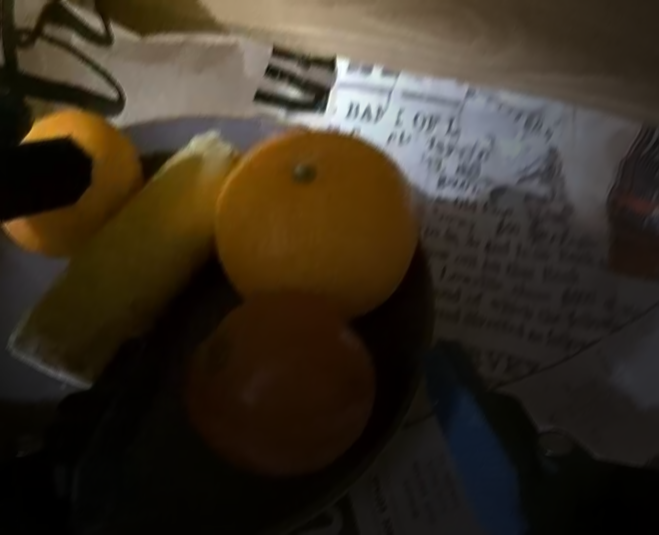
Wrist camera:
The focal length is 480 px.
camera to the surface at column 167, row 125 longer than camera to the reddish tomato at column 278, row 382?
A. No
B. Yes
B
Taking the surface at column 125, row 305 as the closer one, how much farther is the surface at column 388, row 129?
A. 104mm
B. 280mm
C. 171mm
A
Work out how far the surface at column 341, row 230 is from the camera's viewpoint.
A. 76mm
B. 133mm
B
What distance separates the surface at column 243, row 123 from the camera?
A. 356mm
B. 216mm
B
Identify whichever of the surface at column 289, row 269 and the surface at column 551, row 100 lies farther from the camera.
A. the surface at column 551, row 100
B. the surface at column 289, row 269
A
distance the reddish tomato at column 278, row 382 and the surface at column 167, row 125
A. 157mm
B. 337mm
A
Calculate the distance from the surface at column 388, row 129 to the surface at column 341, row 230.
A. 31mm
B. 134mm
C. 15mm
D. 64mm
B
